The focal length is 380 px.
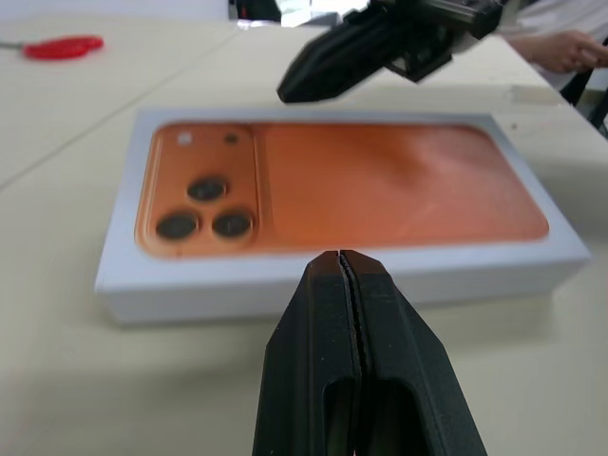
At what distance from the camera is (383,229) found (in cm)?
14.3

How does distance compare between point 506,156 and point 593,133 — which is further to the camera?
point 593,133

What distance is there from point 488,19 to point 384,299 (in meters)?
0.15

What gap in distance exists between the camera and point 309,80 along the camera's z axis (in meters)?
0.19

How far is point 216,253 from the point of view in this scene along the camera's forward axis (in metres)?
0.13

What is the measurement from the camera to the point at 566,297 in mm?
165

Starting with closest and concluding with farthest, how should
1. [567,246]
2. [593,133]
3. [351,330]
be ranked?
[351,330], [567,246], [593,133]

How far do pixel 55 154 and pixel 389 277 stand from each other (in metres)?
0.28

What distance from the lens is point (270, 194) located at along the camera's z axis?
15.0 centimetres

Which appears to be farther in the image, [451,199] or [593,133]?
[593,133]

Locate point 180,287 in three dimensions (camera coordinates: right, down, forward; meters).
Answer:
(-0.042, 0.019, 0.124)

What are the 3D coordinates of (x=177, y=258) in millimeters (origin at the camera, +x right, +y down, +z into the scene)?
(-44, 10, 128)

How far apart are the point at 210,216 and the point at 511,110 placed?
328 mm

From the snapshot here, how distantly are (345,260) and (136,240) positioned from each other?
3.28 inches

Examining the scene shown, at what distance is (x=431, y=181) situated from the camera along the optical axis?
165mm

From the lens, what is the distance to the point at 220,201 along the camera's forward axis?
14.6 cm

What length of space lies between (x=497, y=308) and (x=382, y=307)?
11.6 centimetres

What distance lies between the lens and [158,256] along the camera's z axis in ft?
0.42

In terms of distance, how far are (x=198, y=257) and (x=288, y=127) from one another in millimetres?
81

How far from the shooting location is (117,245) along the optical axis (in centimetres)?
13.0

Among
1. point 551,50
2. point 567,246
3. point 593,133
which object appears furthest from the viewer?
point 551,50

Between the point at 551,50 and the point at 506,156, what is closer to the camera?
the point at 506,156

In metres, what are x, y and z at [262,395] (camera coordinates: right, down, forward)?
(-0.007, 0.027, 0.060)
